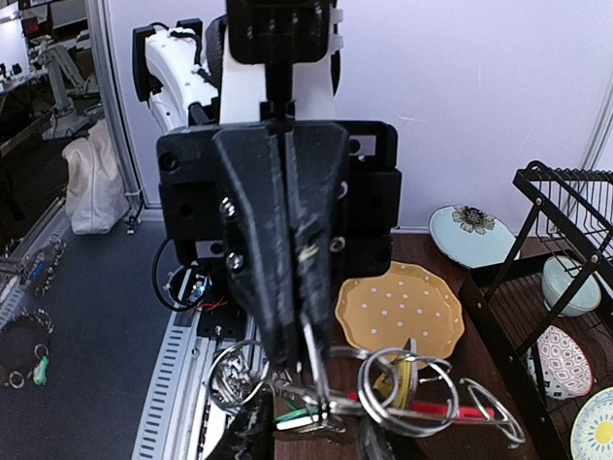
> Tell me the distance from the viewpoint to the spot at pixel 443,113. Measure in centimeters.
54.0 centimeters
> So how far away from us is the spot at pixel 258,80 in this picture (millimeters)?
127 millimeters
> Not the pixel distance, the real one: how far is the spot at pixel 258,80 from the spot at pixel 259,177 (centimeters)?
6.2 centimeters
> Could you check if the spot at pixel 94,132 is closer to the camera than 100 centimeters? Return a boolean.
true
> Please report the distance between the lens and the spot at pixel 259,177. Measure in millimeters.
89 millimeters
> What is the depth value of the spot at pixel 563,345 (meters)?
0.357 meters
